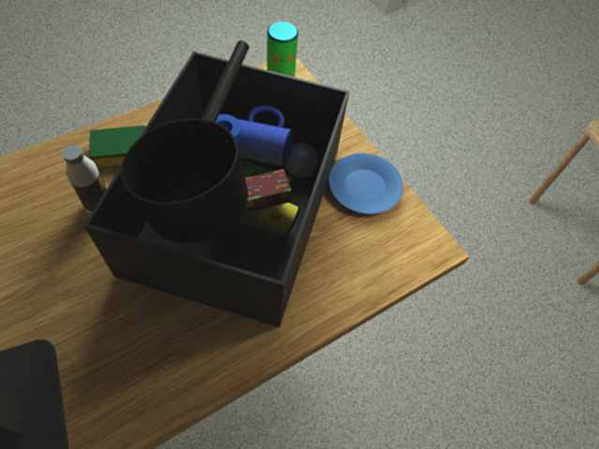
Q1. For this photo, is the plate at pixel [366, 183] or pixel [320, 35] closer to the camera?
A1. the plate at pixel [366, 183]

Q2. What's farther from the viewpoint: the pot at pixel [190, 170] or the can at pixel [282, 48]?
A2. the can

Q3. Find the depth of the bottle at pixel [83, 177]. Report lengths in inches.
A3. 32.0in

Q4. From the camera, how far is pixel [53, 373] (inches)?
A4. 29.2in

Q5. Give an estimate of the distance between the can at pixel [282, 48] and the pot at pixel [190, 170]. Report lengths in inches.
A5. 15.0in

Q6. How much distance separates the camera from pixel [283, 151] (inches)?
A6. 34.2in

Q7. What is the true 3D distance from pixel [53, 373] to the plate at pixel [366, 183] (inches)?
A7. 25.2in

Q8. Pixel [209, 16] is it farther from camera than pixel [275, 296]?
A8. yes

